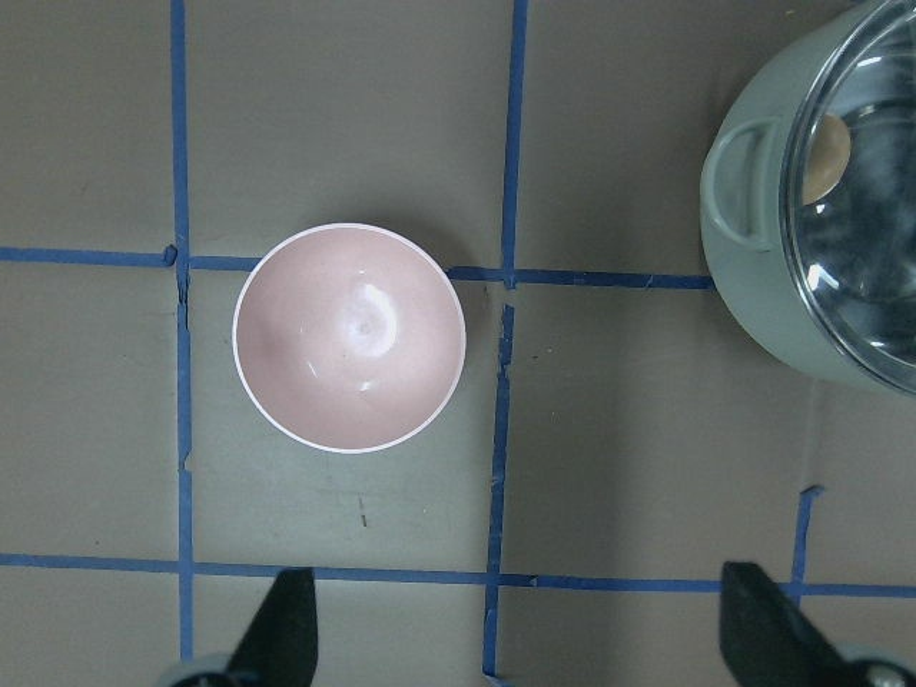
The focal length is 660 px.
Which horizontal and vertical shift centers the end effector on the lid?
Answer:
right by 0.248m and up by 0.151m
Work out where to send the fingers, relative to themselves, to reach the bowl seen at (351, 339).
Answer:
left by 0.094m, up by 0.027m and forward by 0.332m
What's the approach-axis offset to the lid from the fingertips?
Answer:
around 0.298m
